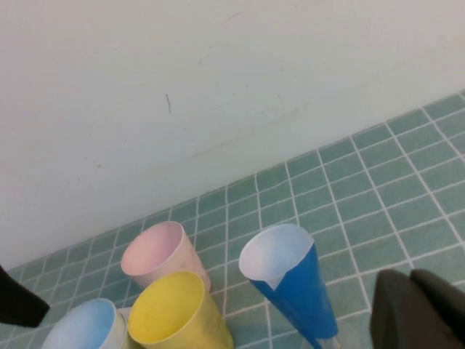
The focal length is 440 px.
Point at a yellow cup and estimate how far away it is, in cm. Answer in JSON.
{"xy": [175, 314], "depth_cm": 39.7}
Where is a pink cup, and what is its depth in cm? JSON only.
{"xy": [162, 251], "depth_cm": 48.0}
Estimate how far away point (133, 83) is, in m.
0.53
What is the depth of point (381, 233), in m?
0.42
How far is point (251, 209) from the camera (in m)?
0.54
